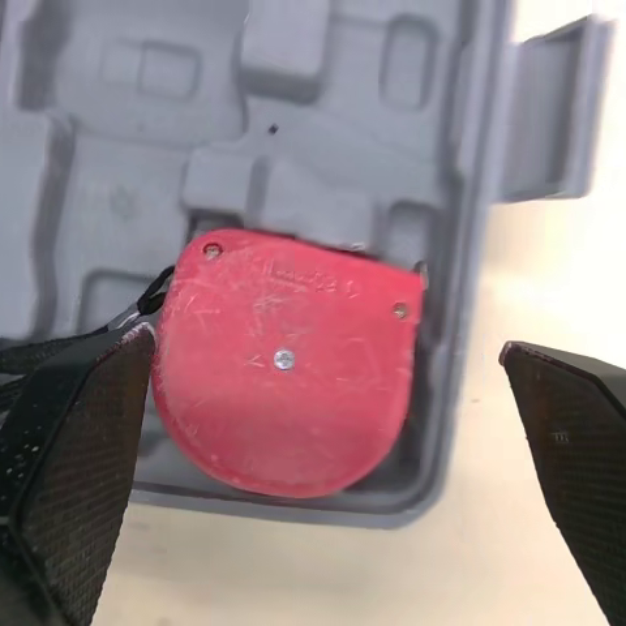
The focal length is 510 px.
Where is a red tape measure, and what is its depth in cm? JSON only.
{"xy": [288, 380], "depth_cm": 10.8}
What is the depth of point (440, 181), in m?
0.130
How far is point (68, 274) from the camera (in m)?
0.122
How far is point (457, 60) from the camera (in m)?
0.131
